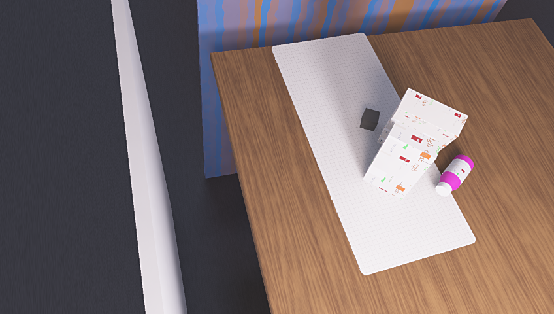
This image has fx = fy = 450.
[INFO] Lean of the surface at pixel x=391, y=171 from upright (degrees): 0
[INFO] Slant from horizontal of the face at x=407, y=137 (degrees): 0
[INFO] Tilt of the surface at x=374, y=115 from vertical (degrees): 90
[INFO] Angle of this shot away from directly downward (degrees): 31
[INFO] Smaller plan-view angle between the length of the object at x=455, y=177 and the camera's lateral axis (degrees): 49
